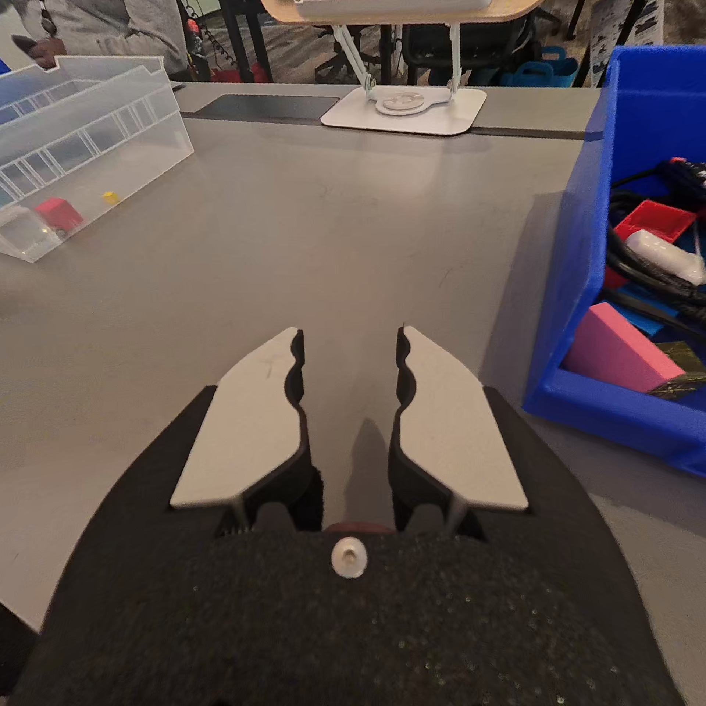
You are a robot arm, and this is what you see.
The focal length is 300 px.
Now determine: point 403,392 or point 524,278, which is farther from the camera?
point 524,278
the depth at point 610,475?
15.9 cm
Which one's further back, point 311,238 or point 375,584?
point 311,238
